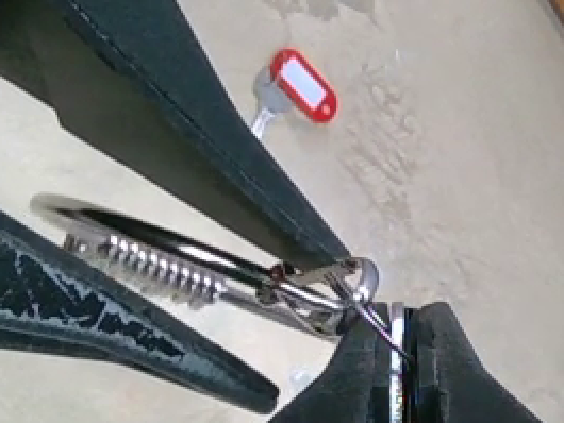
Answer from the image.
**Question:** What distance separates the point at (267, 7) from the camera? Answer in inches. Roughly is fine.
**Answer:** The depth is 19 inches.

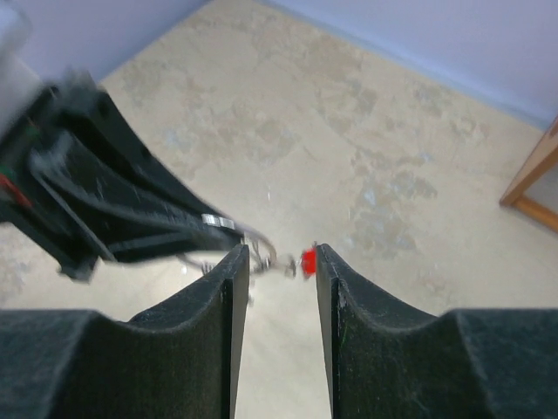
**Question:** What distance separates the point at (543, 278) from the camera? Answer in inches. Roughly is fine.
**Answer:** The depth is 16 inches.

